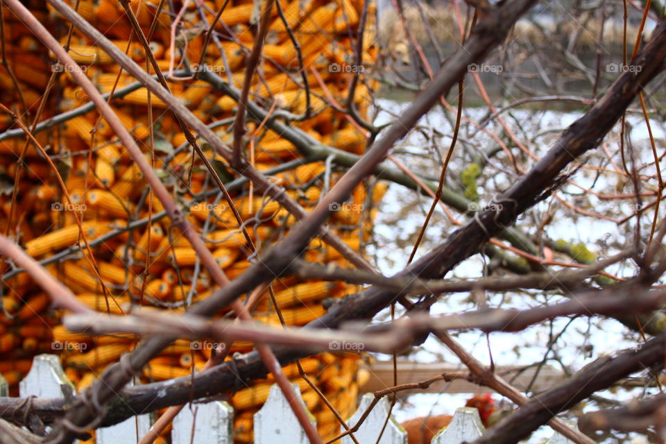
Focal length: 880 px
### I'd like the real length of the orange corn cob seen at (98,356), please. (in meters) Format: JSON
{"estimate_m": 0.18}

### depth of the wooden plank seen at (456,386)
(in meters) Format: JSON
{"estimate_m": 3.06}

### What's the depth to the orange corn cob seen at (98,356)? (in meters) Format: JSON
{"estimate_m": 2.45}

